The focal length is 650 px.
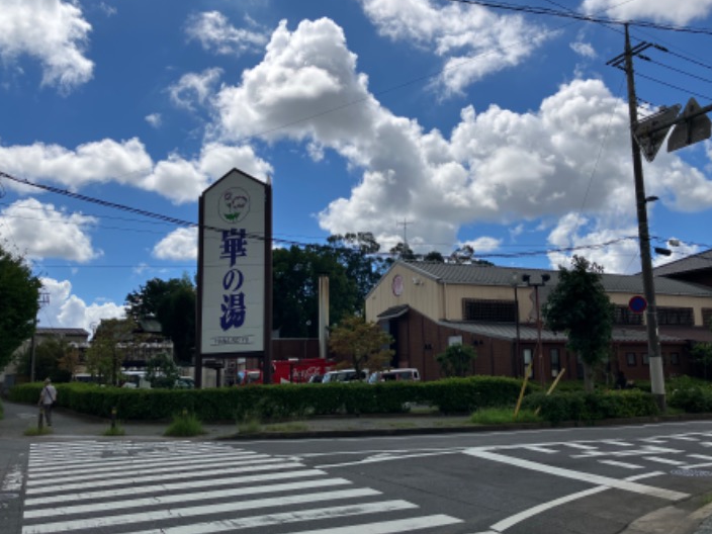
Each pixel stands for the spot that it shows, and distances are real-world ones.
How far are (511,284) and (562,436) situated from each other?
28.5 m

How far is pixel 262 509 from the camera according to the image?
8101mm

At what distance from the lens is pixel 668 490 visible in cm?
960

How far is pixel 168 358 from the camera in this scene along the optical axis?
3371cm

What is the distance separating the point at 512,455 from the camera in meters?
12.8

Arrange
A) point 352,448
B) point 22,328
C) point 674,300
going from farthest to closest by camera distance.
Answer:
point 674,300
point 22,328
point 352,448

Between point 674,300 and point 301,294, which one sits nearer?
point 674,300

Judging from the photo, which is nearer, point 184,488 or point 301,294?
point 184,488

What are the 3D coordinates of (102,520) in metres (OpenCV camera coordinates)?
(-2.96, 2.96, 7.62)

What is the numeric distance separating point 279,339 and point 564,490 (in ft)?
184

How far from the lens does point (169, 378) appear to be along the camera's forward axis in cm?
3131

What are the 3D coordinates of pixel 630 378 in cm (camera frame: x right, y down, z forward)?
(1827, 744, 4300)

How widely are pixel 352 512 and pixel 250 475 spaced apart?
3285 mm

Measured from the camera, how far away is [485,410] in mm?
22220

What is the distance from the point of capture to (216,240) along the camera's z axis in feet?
89.3

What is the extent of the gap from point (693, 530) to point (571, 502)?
6.58 feet

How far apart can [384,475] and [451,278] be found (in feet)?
115

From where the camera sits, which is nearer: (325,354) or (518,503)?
(518,503)

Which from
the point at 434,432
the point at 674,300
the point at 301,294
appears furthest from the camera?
the point at 301,294

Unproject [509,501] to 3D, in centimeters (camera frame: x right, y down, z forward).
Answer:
(206, 315, 869)

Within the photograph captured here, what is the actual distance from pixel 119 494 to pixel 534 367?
110 ft

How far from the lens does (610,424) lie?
20.7 m

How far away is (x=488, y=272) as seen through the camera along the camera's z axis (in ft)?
159
